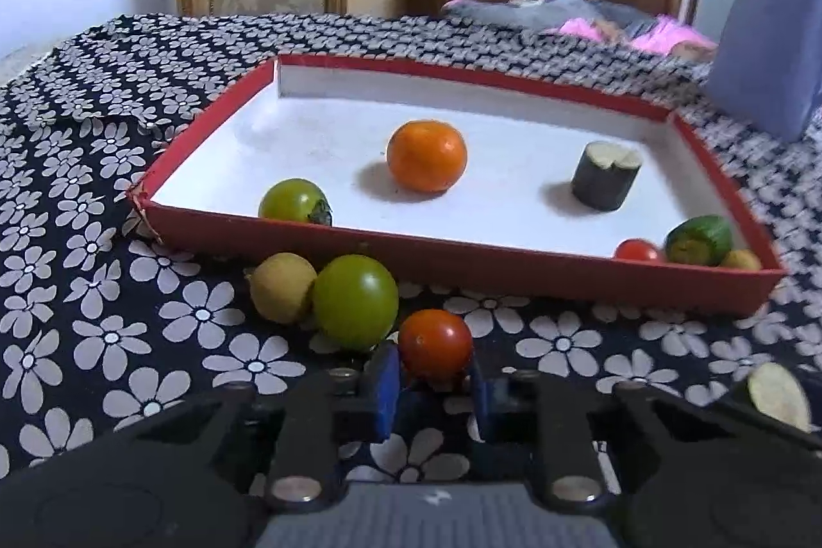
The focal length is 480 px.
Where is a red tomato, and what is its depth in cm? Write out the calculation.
Position in the image: (436, 341)
Opposite edges: (435, 309), (435, 382)
Size in the image = 382 - 309 = 73 px
True size ~ 2.3 cm
Depth = focal length * true size / size in the image = 480 * 2.3 / 73 = 15.1 cm
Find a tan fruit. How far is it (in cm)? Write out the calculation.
Position in the image: (283, 282)
Opposite edges: (271, 320), (288, 252)
Size in the image = sqrt((288 - 271)**2 + (320 - 252)**2) = 70 px
True size ~ 2.7 cm
Depth = focal length * true size / size in the image = 480 * 2.7 / 70 = 18.5 cm
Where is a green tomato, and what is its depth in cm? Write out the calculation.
Position in the image: (354, 291)
Opposite edges: (323, 269), (388, 333)
Size in the image = sqrt((388 - 323)**2 + (333 - 269)**2) = 91 px
True size ~ 3.3 cm
Depth = focal length * true size / size in the image = 480 * 3.3 / 91 = 17.4 cm
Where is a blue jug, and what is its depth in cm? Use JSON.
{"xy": [767, 74], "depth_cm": 44.0}
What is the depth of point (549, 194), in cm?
27.7
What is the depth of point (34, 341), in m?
0.14
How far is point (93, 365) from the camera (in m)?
0.14
